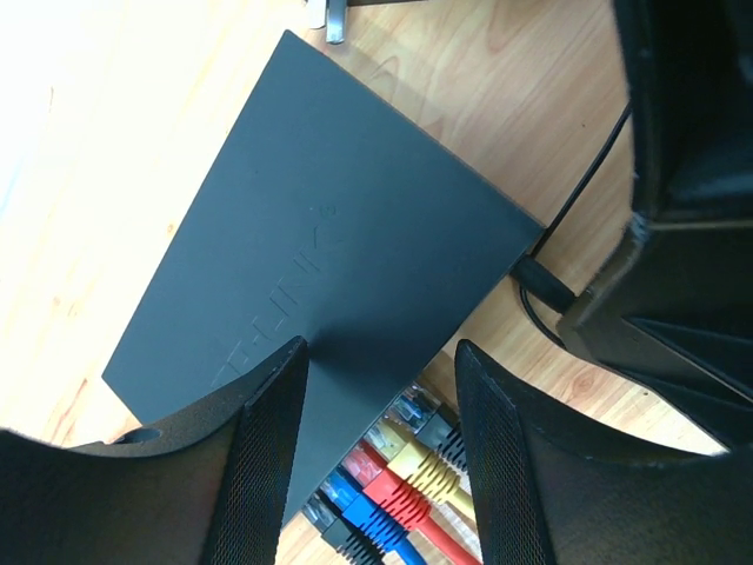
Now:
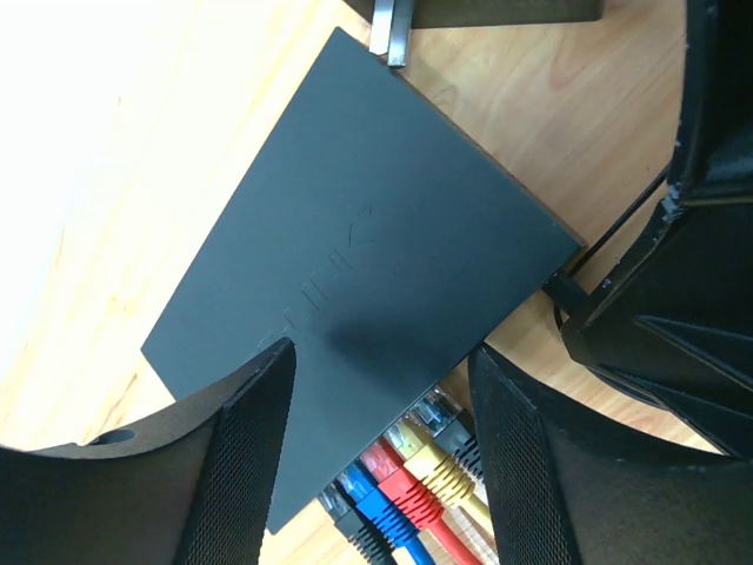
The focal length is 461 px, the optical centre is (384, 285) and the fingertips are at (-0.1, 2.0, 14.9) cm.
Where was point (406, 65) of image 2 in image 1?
[345, 40]
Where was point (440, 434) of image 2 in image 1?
[422, 430]
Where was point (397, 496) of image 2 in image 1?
[383, 498]
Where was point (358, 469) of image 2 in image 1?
[341, 475]
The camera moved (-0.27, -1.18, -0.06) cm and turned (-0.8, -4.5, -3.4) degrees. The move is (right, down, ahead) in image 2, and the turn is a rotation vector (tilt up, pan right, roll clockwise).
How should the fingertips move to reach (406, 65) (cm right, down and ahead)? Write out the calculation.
Same point in image 1: (345, 40)
Lens distortion: small
Without the rotation = (345, 40) rotated by (0.8, 4.5, 3.4) degrees = (396, 31)
Shift in y = 31 - 65 = -34 px
Pixels from centre = 31 - 285 = -254 px
Depth = (focal length * move down - pixels from centre * move ahead) / shift = (461 * (-1.18) - (-254) * (-0.06)) / (-34) = (-543.98 - 15.24) / (-34) = -559.22 / (-34) = 16.4 cm
Right of the camera = (x - centre x) * depth / focal length = (406 - 384) * 16.4 / 461 = 0.8 cm
Down from the camera = (y - centre y) * depth / focal length = (65 - 285) * 16.4 / 461 = -7.8 cm
From the fingertips = (right, down, depth) - fingertips = (0.8, -7.8, 16.4) - (-0.1, 2.0, 14.9) = (0.9, -9.8, 1.5) cm
Is that point where the fingertips would close? no
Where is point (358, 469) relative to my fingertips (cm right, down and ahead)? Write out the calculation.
Same point in image 1: (341, 475)
Lens distortion: small
Without the rotation = (341, 475) rotated by (0.8, 4.5, 3.4) degrees = (367, 465)
Shift in x = 367 - 358 = 9 px, too small to triangulate
Estimated depth ~ 16.8 cm
Right of the camera = (x - centre x) * depth / focal length = (358 - 384) * 16.8 / 461 = -0.9 cm
Down from the camera = (y - centre y) * depth / focal length = (469 - 285) * 16.8 / 461 = 6.7 cm
From the fingertips = (right, down, depth) - fingertips = (-0.9, 6.7, 16.8) - (-0.1, 2.0, 14.9) = (-0.8, 4.7, 1.9) cm
Is that point where the fingertips would close? no
